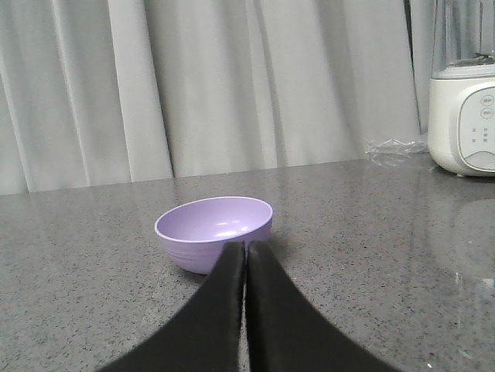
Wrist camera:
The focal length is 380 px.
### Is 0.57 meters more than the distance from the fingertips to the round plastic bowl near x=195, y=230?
Yes.

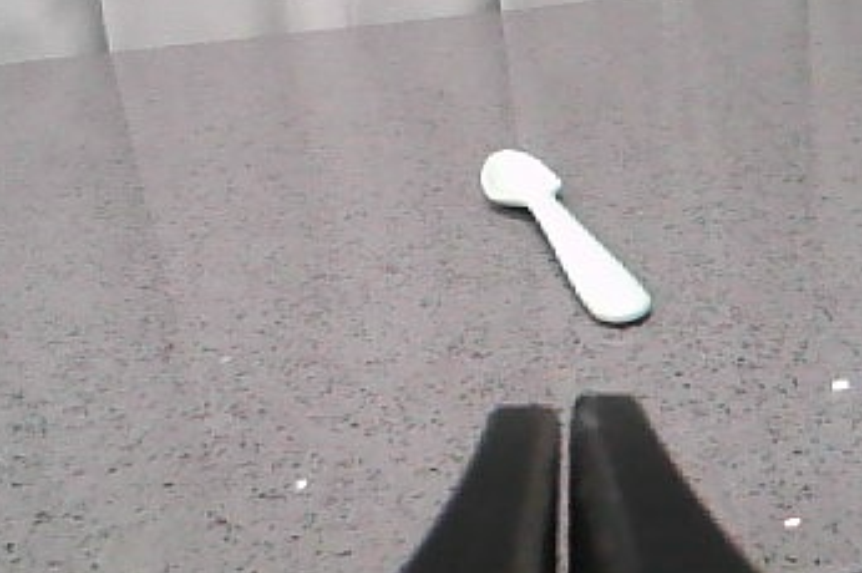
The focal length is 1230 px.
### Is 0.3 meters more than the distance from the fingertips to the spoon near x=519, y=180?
No.

